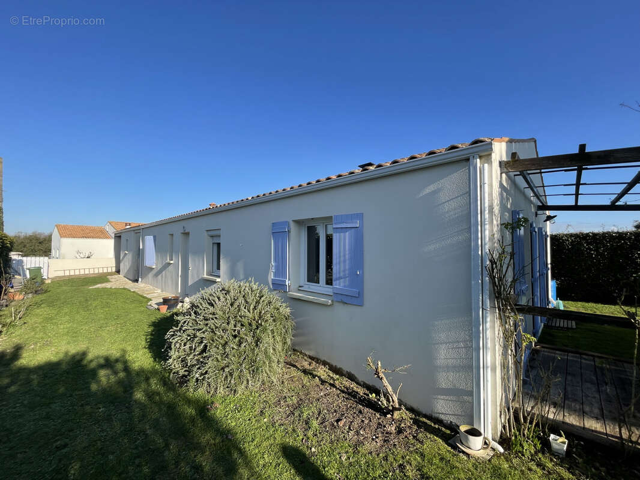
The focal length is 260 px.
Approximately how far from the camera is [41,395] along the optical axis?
3.92 meters

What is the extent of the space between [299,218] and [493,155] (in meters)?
3.45

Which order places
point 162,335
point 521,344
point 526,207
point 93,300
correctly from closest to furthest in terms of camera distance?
point 521,344, point 526,207, point 162,335, point 93,300

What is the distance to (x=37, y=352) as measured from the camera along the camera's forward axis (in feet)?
18.0

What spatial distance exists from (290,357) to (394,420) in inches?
96.7

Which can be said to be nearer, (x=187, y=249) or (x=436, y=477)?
(x=436, y=477)

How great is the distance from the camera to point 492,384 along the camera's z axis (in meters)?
2.96

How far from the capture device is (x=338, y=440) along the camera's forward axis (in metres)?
3.05

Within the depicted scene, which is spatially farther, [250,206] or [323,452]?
[250,206]

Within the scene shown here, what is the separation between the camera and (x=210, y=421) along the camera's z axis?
3.38 m

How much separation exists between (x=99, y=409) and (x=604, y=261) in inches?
604

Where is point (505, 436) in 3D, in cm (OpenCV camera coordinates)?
(211, 224, 299)

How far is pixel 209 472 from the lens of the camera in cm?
257

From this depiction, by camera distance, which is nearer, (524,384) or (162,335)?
(524,384)

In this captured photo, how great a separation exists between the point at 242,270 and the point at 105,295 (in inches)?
339

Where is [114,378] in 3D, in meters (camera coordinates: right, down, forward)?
(-3.49, 2.35, 4.46)

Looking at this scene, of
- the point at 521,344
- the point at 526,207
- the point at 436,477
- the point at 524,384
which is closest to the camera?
the point at 436,477

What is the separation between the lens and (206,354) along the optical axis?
12.8 ft

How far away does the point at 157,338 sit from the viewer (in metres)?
6.37

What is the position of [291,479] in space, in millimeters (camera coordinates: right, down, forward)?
(-272, 2284, 2508)

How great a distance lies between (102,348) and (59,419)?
2728 millimetres

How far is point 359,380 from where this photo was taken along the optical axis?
429cm

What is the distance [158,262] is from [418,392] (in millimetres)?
13720
